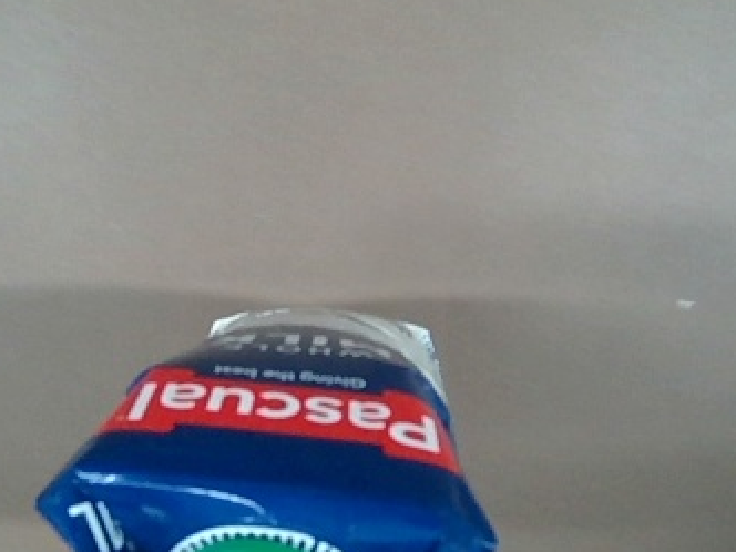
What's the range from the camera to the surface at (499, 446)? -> 36.3 centimeters
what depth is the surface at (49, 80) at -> 33.2 centimeters
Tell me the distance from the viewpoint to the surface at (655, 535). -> 37.3 centimeters
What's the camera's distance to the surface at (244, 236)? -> 34.5 centimeters
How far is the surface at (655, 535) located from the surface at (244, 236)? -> 21.9 centimeters
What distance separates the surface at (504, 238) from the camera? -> 35.3 centimeters
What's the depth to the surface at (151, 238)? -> 34.2 centimeters
